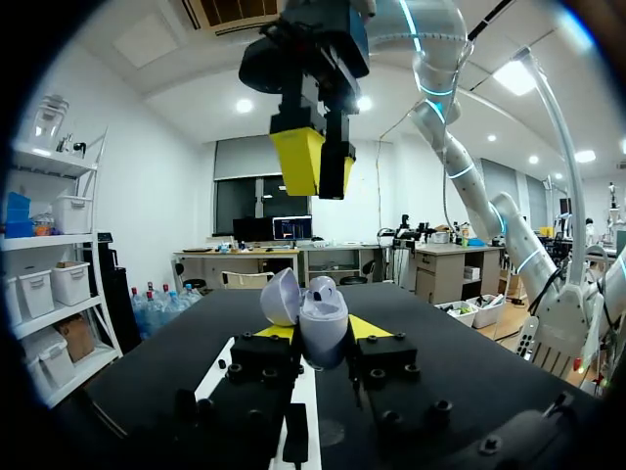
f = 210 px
Which is at less depth: the case at (316, 315) or the spot at (177, 287)? Answer: case at (316, 315)
What is the direct line distance between the spot at (171, 314) and the case at (316, 315) in m? Answer: 1.75
please estimate depth for the spot at (171, 314)
Report lengths in m. Answer: 1.24
i need the depth for the spot at (387, 223)
Report lengths in m. Answer: 3.09
Tell me the distance between the spot at (357, 252) and the spot at (189, 125). Report lengths in m. Answer: 3.02
From where the camera sits, does the spot at (459, 86) lie nearer than the spot at (357, 252)? Answer: Yep
What's the camera's distance to the spot at (189, 125) in m? Answer: 2.13
How far off is the spot at (195, 347) from whoever took this picture in m? Answer: 0.29
